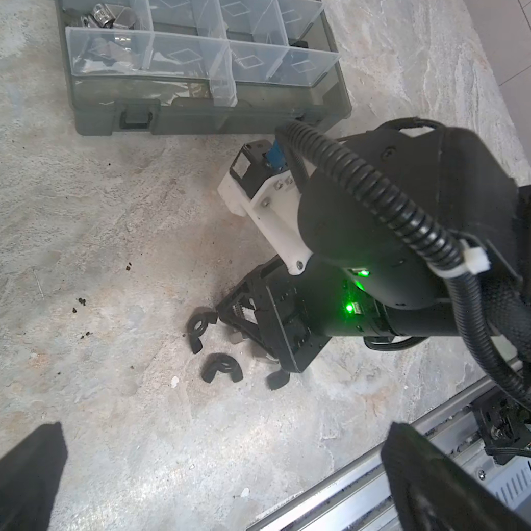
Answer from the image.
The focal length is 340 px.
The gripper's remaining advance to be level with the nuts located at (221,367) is 0.168 m.
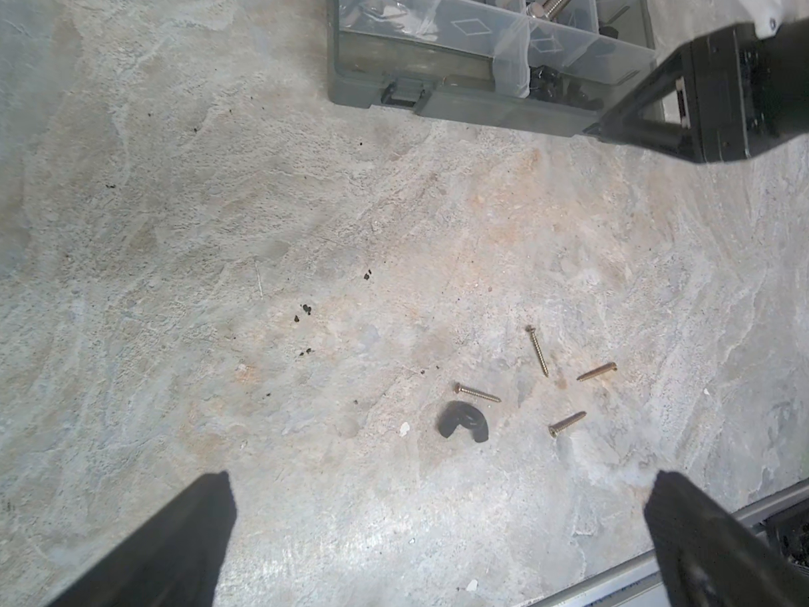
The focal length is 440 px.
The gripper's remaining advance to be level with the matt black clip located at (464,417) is 0.172 m.
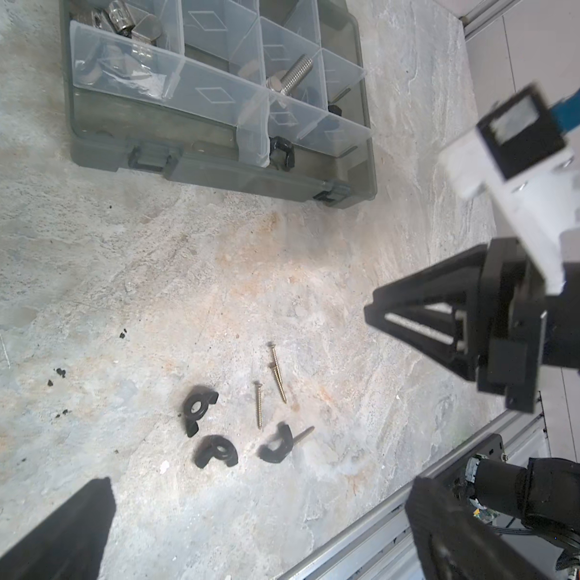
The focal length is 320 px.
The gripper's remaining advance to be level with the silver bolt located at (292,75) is 0.333 m.
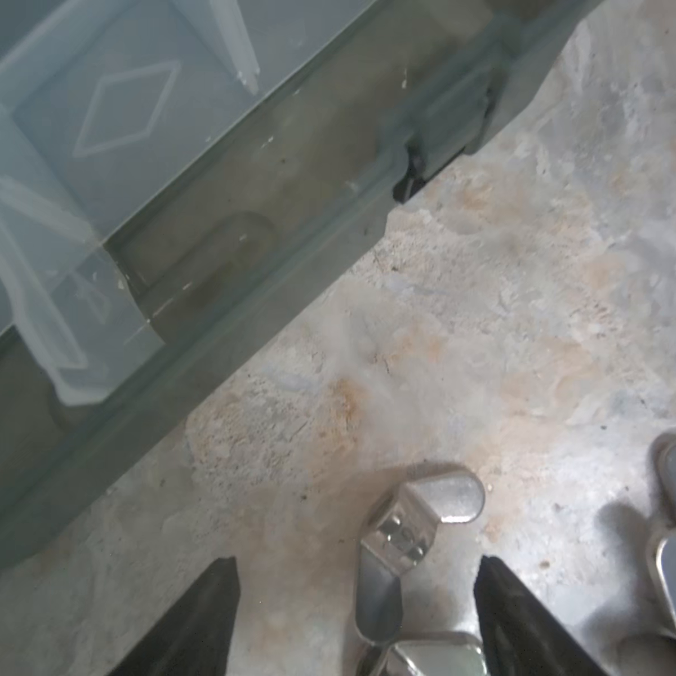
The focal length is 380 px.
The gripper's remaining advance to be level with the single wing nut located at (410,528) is 0.018 m.
